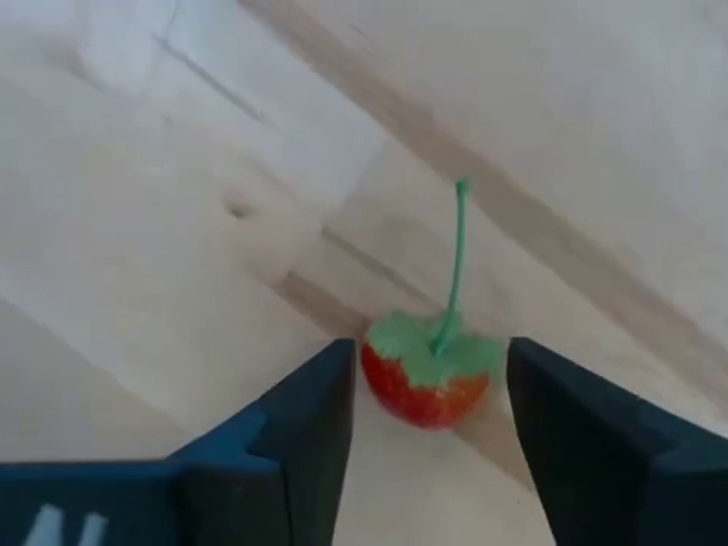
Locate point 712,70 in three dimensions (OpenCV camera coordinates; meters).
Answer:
(0.066, -0.039, 0.090)

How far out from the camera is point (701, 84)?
0.090m

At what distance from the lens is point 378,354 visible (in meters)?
0.101

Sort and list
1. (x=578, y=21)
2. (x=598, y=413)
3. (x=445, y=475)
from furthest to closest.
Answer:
(x=445, y=475) > (x=578, y=21) > (x=598, y=413)

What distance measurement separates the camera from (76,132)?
0.324 ft

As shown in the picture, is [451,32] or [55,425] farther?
[55,425]

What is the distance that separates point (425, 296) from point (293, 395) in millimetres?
38

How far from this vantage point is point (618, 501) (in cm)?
6.2

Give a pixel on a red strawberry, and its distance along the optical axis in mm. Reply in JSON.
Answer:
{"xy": [426, 372], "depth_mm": 99}

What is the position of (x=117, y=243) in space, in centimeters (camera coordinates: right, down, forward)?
(-5.1, -0.6, 10.4)

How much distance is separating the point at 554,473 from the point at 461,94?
70 mm

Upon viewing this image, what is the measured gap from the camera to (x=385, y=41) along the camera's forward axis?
0.092 metres

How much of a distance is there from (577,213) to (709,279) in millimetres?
33

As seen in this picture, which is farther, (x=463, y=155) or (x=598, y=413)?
(x=463, y=155)

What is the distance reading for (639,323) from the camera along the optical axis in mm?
103

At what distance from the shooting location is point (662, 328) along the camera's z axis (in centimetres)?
10.3

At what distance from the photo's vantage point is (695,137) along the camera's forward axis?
0.093m

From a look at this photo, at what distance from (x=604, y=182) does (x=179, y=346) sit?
0.096m
